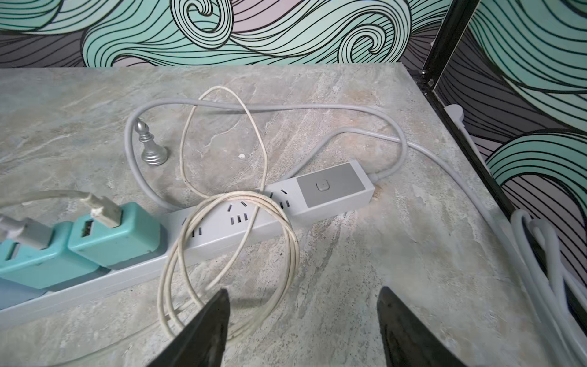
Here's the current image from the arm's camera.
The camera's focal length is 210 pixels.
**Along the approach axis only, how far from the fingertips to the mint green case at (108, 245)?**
4.8 centimetres

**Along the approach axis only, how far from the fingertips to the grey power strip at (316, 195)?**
12.7 centimetres

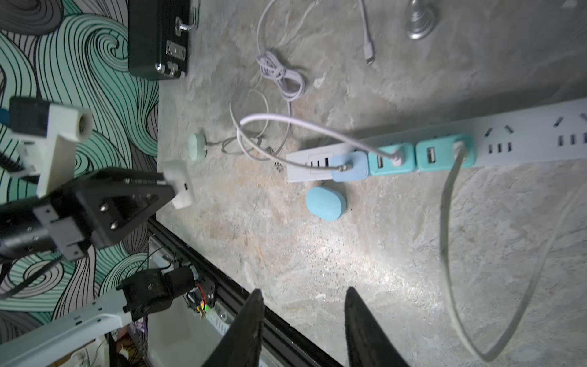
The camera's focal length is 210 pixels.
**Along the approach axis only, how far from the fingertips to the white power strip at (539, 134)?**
10.7 centimetres

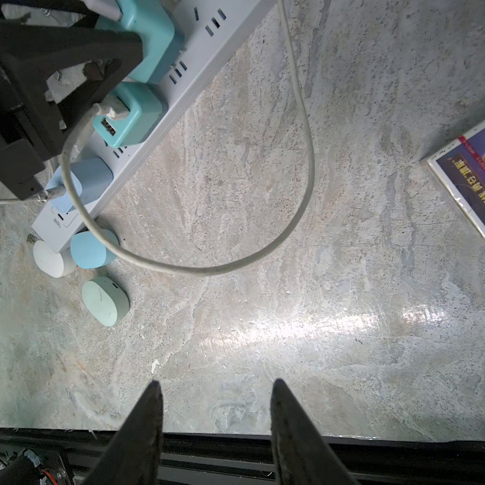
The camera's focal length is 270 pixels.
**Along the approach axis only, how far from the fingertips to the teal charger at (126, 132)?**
17.2 centimetres

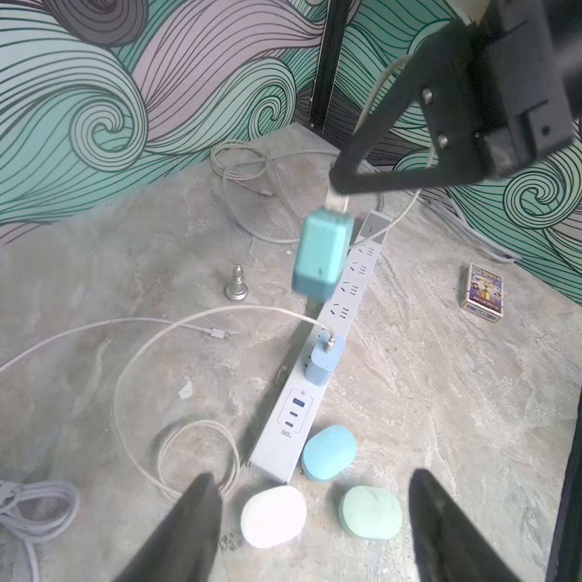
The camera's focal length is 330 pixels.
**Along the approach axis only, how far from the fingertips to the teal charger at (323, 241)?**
10.9 centimetres

